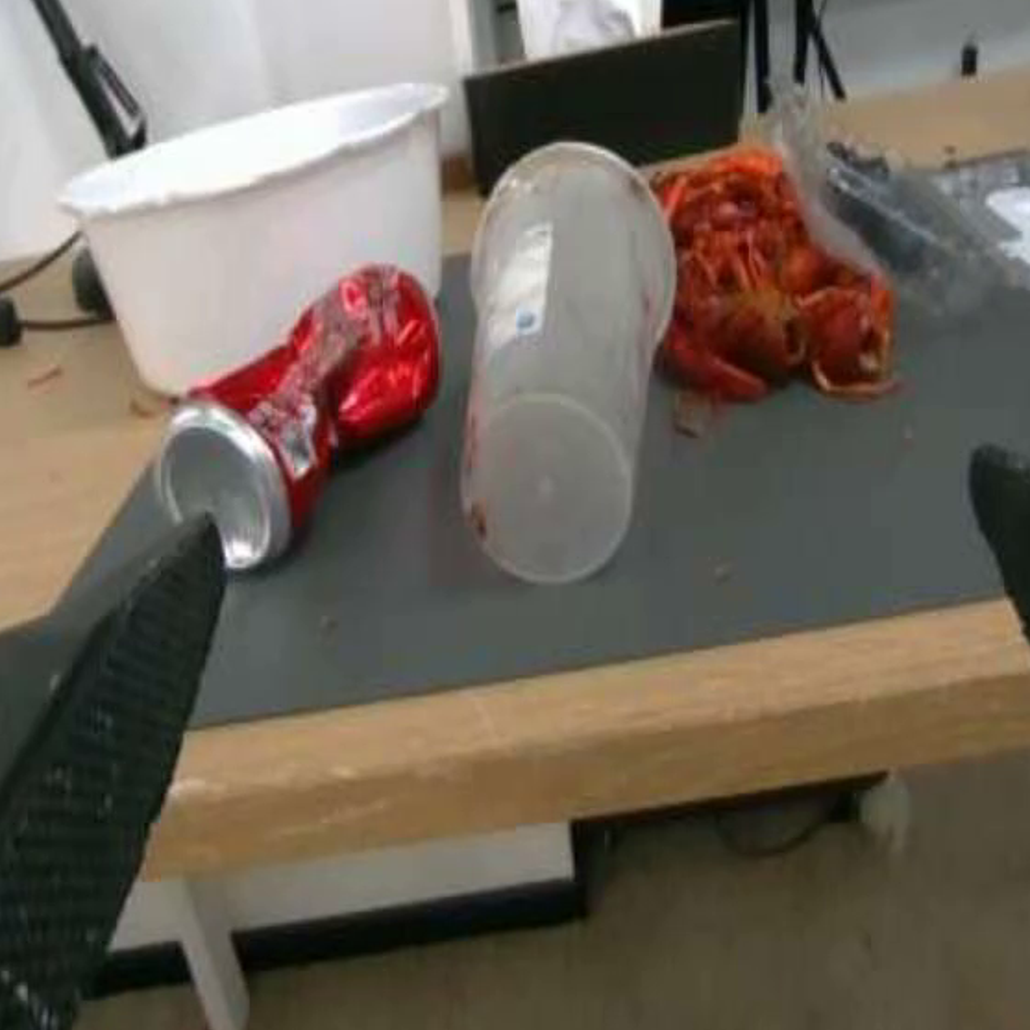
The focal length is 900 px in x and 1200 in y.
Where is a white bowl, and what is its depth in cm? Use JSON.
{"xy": [222, 226], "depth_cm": 44.8}
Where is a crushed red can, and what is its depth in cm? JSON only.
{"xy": [248, 448], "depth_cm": 32.9}
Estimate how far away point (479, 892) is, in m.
1.183
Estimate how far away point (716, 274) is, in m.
0.457
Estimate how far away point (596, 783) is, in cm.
25.8
